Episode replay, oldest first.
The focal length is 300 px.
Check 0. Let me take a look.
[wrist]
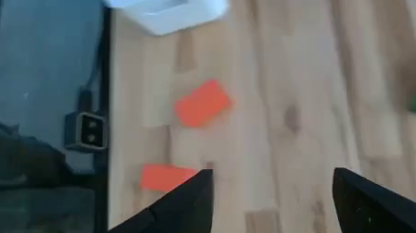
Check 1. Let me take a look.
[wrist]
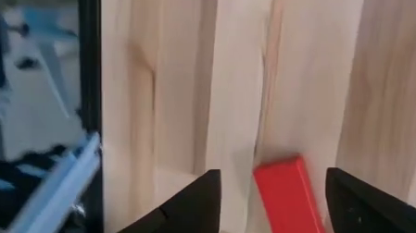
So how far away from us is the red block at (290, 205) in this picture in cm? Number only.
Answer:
18.7
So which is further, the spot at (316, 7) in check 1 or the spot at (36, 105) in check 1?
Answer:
spot at (36, 105) in check 1
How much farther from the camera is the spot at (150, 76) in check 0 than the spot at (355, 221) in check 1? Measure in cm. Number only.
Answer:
36.2
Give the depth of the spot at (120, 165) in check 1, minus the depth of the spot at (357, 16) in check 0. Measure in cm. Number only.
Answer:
-7.9
